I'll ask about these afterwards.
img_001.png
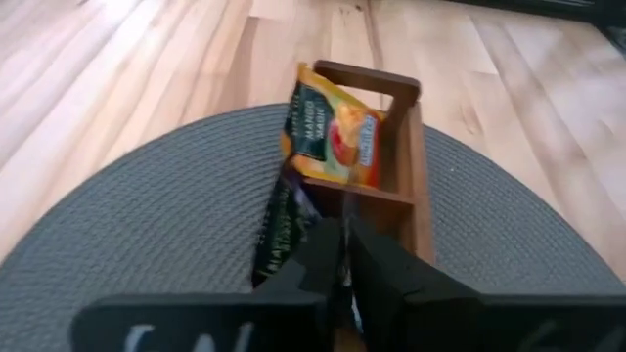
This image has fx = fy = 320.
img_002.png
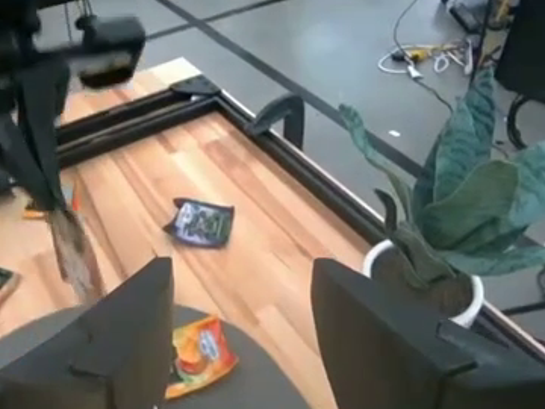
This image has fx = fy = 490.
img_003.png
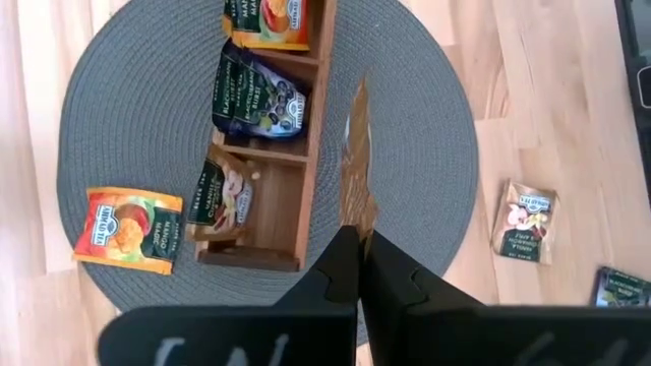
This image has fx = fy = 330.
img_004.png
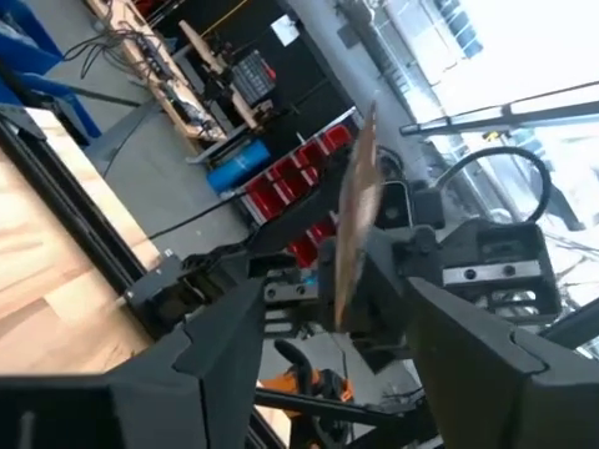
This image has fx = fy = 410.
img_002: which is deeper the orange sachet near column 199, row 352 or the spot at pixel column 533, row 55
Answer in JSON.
{"value": "spot at pixel column 533, row 55"}

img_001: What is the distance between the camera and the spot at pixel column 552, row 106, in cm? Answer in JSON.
{"value_cm": 31.8}

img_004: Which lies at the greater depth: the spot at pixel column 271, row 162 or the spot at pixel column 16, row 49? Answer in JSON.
{"value": "spot at pixel column 271, row 162"}

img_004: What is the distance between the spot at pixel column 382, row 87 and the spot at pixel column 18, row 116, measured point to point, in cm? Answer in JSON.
{"value_cm": 436.6}

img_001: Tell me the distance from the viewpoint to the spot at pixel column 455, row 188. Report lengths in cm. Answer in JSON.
{"value_cm": 23.4}

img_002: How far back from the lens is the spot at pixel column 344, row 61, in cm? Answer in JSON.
{"value_cm": 264.6}

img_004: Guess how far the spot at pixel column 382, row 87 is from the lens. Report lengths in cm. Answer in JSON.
{"value_cm": 451.5}

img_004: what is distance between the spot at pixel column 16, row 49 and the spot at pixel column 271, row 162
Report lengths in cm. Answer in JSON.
{"value_cm": 248.1}

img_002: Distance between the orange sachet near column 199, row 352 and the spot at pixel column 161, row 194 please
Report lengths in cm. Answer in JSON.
{"value_cm": 22.9}

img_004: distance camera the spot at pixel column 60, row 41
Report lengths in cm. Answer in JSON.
{"value_cm": 285.9}

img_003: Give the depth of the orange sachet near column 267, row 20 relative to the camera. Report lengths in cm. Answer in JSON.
{"value_cm": 25.2}

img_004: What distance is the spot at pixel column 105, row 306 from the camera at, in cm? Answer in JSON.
{"value_cm": 54.8}

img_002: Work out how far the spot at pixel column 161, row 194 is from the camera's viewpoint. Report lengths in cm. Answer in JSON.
{"value_cm": 59.9}

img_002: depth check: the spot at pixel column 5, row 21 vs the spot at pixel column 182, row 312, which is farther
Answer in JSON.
{"value": "spot at pixel column 182, row 312"}

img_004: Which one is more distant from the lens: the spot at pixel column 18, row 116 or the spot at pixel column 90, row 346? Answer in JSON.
{"value": "spot at pixel column 18, row 116"}

